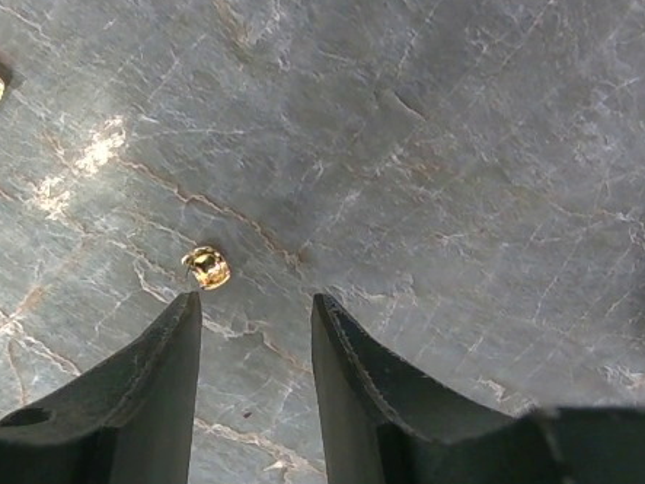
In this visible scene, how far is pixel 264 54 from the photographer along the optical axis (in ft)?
0.411

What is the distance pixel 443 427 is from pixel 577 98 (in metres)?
0.105

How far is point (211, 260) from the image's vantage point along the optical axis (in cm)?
15.1

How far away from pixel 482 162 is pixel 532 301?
53 millimetres

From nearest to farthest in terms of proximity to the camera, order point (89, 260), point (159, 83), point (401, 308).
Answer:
point (159, 83)
point (89, 260)
point (401, 308)

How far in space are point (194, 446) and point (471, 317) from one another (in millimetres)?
100

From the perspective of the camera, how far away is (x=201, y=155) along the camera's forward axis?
0.135 metres

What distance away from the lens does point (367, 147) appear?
0.466 ft

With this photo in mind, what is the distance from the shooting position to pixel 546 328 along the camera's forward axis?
0.186m

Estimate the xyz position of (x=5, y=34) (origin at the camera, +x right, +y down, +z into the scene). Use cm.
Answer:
(-6.7, -4.4, 11.3)

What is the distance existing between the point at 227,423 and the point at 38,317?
7.1 centimetres

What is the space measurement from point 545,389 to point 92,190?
160 mm

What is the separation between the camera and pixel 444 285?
0.170m

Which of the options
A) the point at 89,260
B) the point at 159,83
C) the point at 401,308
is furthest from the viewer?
the point at 401,308

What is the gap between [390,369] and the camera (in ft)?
0.316

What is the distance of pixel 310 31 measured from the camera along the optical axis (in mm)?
124

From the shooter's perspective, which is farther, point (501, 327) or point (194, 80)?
point (501, 327)

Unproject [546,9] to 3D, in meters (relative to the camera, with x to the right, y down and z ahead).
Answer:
(0.050, -0.052, 0.131)

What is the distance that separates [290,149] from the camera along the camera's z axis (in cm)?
13.9

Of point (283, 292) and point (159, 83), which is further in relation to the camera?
point (283, 292)

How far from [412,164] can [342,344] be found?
0.058 m

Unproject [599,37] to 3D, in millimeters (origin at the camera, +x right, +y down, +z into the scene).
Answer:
(64, -48, 137)
